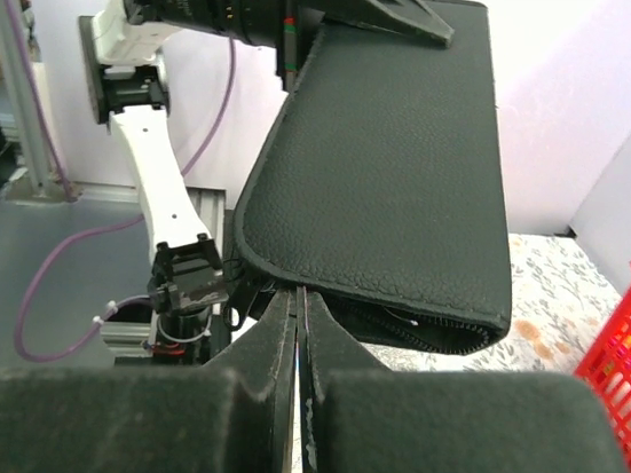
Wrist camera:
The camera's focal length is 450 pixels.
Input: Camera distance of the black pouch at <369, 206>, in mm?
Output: ~147 mm.
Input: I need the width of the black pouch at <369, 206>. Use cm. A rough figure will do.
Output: ~9 cm.
